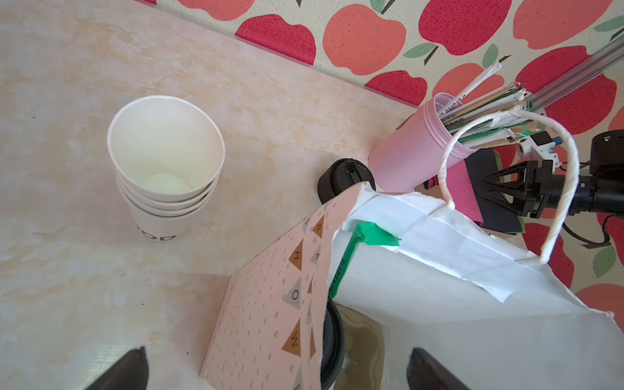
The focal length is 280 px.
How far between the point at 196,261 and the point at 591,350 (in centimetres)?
35.5

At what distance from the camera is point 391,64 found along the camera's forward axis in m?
0.678

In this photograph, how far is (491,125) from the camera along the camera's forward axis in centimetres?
41.8

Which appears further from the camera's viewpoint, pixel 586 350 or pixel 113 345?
pixel 113 345

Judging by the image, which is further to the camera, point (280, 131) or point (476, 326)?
point (280, 131)

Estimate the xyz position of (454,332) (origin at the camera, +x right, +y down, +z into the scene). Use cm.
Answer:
(14.0, 13.0, 29.2)

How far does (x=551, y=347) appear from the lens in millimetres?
225

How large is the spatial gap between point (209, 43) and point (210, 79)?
3.25 inches

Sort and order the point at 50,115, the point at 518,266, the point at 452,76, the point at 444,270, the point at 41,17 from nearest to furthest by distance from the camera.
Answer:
the point at 518,266 → the point at 444,270 → the point at 50,115 → the point at 41,17 → the point at 452,76

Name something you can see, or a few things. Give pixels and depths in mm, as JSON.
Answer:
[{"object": "green straw", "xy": [347, 261], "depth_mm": 194}]

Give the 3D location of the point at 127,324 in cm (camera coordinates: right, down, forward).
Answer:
(-19.8, 13.0, 26.7)

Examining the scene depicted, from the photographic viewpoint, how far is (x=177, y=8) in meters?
0.500

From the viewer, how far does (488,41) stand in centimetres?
68.0

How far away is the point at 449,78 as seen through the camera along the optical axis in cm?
74.3

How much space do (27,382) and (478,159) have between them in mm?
817

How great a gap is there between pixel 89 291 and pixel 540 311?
0.410m

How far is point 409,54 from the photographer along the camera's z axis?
0.662 metres

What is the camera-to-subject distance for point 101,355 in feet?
0.810
